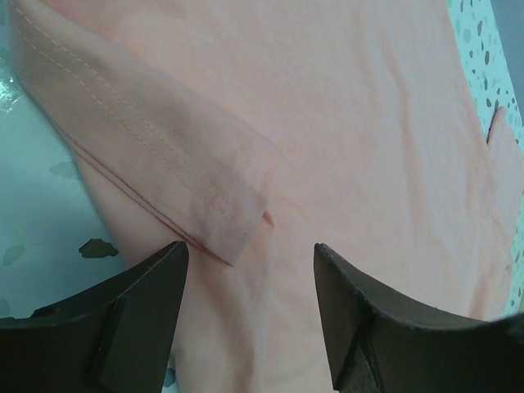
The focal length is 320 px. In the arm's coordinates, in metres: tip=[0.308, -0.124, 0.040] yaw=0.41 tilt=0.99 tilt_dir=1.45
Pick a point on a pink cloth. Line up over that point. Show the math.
Pink cloth: at (250, 130)
Going straight down, the gripper lands at: (220, 243)
Offset right in the picture ≈ 0.020 m
Offset up in the picture ≈ 0.062 m
Picture right, in the arm's axes = (cos(yaw), sin(yaw)) = (cos(0.41), sin(0.41)) = (0.917, 0.399)
Picture up, in the arm's axes = (-sin(yaw), cos(yaw)) = (-0.399, 0.917)
Move = offset right × picture right + offset up × picture up = 0.020 × (0.917, 0.399) + 0.062 × (-0.399, 0.917) = (-0.006, 0.065) m
Goal = tip + move = (0.308, -0.124) + (-0.006, 0.065) = (0.302, -0.059) m
Length of the move = √((-0.006)² + 0.065²) = 0.065 m
Lined up to begin with (within 0.02 m)? 0.065 ≥ 0.02, so no
